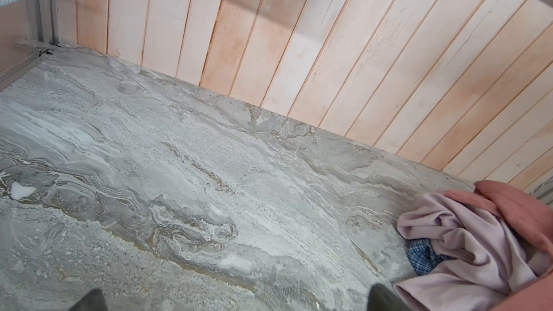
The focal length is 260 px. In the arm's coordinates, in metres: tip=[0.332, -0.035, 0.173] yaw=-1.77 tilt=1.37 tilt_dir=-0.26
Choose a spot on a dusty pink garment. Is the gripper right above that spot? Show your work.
Dusty pink garment: at (469, 284)
Going straight down, the gripper lands: below the image
Gap right in the image ≈ 0.323 m
Gap up in the image ≈ 0.103 m
Image right, in the arm's axes = (cos(yaw), sin(yaw)) = (cos(-1.77), sin(-1.77)) = (-0.198, -0.980)
Image up, in the arm's axes = (-sin(yaw), cos(yaw)) = (0.980, -0.198)
Move = gap right * image right + gap up * image up = 0.323 * (-0.198, -0.980) + 0.103 * (0.980, -0.198) = (0.037, -0.337) m
Target = tip + move = (0.332, -0.035) + (0.037, -0.337) = (0.369, -0.372) m
Distance to move = sqrt(0.037^2 + (-0.337)^2) = 0.339 m
Lined up (within 0.02 m)? 0.339 >= 0.02, so no
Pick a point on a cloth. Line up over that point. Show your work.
Cloth: at (425, 259)
Going straight down, the gripper lands: below the image
Gap right in the image ≈ 0.328 m
Gap up in the image ≈ 0.152 m
Image right, in the arm's axes = (cos(yaw), sin(yaw)) = (cos(-1.77), sin(-1.77)) = (-0.198, -0.980)
Image up, in the arm's axes = (-sin(yaw), cos(yaw)) = (0.980, -0.198)
Move = gap right * image right + gap up * image up = 0.328 * (-0.198, -0.980) + 0.152 * (0.980, -0.198) = (0.084, -0.352) m
Target = tip + move = (0.332, -0.035) + (0.084, -0.352) = (0.416, -0.387) m
Distance to move = sqrt(0.084^2 + (-0.352)^2) = 0.362 m
Lined up to begin with (within 0.02 m)? 0.362 >= 0.02, so no
